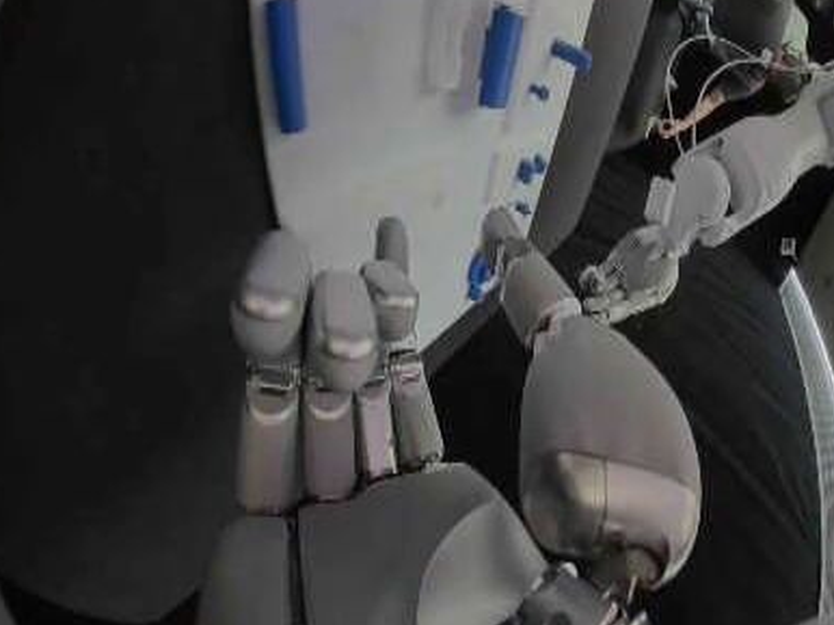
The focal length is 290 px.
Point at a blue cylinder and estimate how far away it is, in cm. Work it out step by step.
Position in the image: (502, 46)
Endpoints: (490, 107), (509, 9)
Span in the image = √((509 − 490)² + (107 − 9)²) = 100 px
Actual span ≈ 5.7 cm
Depth = focal length × actual span ÷ span in the image = 290 × 5.7 ÷ 100 = 16.5 cm
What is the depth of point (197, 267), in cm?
11.6
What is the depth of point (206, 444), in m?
0.16
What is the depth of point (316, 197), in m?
0.16
